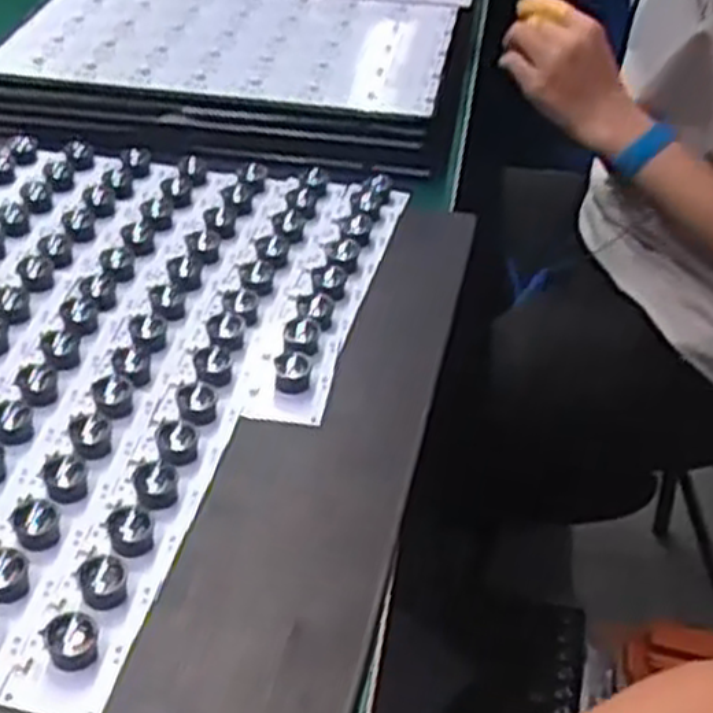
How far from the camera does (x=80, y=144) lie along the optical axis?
79.9cm

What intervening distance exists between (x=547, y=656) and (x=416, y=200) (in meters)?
0.53

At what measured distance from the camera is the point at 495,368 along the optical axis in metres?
0.96

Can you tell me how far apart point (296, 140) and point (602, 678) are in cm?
60.0

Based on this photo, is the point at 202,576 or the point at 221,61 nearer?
the point at 202,576

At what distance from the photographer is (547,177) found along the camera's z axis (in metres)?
1.21

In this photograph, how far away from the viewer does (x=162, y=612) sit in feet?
1.53

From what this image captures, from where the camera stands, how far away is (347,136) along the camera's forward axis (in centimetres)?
82.6

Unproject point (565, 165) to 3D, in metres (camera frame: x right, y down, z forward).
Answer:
(0.224, -0.205, 1.205)

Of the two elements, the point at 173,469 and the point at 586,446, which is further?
the point at 586,446

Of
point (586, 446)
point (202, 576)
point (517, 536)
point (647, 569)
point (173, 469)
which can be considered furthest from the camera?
point (647, 569)

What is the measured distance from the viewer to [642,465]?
105.6cm

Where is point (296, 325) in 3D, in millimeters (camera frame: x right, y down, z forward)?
(-34, -17, 620)

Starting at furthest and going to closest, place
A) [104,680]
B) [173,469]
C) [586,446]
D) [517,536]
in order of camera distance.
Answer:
1. [517,536]
2. [586,446]
3. [173,469]
4. [104,680]

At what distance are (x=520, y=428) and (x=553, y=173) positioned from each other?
33.4 centimetres

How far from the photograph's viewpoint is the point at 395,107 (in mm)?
847

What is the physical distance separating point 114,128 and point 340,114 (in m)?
0.18

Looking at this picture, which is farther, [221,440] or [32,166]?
[32,166]

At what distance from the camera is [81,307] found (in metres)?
0.63

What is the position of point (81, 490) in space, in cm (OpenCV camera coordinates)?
(-13.7, 6.7, 52.8)

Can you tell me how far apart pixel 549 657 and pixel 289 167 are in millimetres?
578

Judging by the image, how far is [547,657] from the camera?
3.579ft

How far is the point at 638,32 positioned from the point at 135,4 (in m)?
0.45
